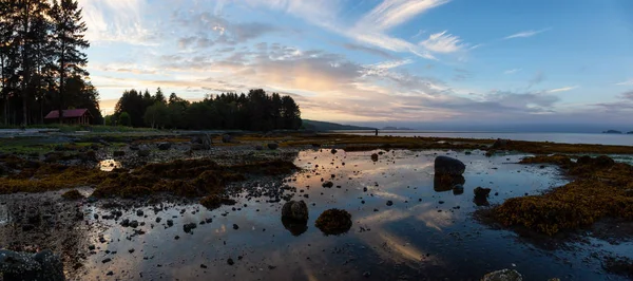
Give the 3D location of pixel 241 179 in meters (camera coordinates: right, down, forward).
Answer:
(-5.23, 2.67, 21.88)

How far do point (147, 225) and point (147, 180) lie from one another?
7.84 m

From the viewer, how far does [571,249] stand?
416 inches

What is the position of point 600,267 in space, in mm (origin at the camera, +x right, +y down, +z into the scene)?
(8384, 3749, 9297)

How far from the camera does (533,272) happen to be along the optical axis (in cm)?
902

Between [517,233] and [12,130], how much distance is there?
6564cm

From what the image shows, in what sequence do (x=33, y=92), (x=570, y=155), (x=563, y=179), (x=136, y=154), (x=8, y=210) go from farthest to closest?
(x=33, y=92) > (x=570, y=155) > (x=136, y=154) > (x=563, y=179) > (x=8, y=210)

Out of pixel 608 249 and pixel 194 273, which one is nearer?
pixel 194 273

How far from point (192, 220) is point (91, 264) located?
4337 mm

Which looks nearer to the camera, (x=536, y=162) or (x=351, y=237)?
(x=351, y=237)

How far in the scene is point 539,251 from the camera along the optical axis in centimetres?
1039

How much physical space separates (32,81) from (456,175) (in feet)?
266

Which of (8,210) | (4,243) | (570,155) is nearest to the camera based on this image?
(4,243)

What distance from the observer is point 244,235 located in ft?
37.6

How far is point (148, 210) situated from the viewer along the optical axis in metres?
14.1

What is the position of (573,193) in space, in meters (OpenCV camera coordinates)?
(14.30, 2.97, 17.55)

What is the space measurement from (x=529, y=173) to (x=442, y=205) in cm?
1639

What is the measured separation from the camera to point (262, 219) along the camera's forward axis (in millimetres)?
13289

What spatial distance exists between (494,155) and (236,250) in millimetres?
44256

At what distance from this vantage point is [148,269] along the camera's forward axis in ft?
28.5

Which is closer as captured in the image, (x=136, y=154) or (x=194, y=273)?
(x=194, y=273)

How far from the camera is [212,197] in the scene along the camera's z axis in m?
15.7

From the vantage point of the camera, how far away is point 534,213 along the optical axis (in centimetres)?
1306
